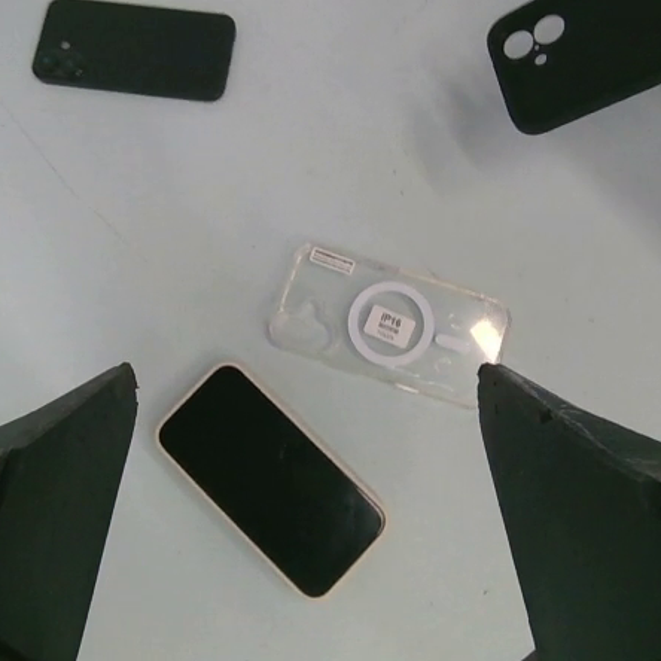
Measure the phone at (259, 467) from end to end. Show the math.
True size: about 14.7 cm
Endpoints: (187, 395), (355, 563)
Size in the image = sqrt((355 - 187)^2 + (563 - 395)^2) = 238 px
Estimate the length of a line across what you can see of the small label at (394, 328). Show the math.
True size: about 3.1 cm
Endpoints: (368, 318), (412, 335)
Size in the image = sqrt((412 - 368)^2 + (335 - 318)^2) = 47 px
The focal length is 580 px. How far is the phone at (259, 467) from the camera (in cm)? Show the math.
Depth = focal length * true size / size in the image = 580 * 14.7 / 238 = 35.8 cm
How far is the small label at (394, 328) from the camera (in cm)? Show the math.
Depth = focal length * true size / size in the image = 580 * 3.1 / 47 = 38.3 cm
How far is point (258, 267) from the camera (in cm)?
40.1
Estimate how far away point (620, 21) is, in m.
0.303
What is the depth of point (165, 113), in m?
0.425
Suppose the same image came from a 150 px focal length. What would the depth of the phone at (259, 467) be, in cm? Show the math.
Depth = focal length * true size / size in the image = 150 * 14.7 / 238 = 9.3 cm
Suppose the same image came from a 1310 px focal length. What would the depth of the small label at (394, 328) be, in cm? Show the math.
Depth = focal length * true size / size in the image = 1310 * 3.1 / 47 = 86.4 cm
